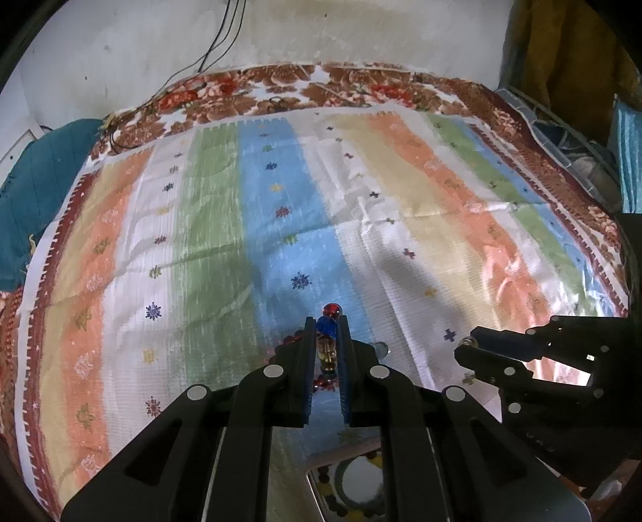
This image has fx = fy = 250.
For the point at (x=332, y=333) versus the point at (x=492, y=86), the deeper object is the point at (x=492, y=86).
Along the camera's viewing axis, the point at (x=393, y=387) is 0.067 m out.
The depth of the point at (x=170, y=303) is 0.251 m.
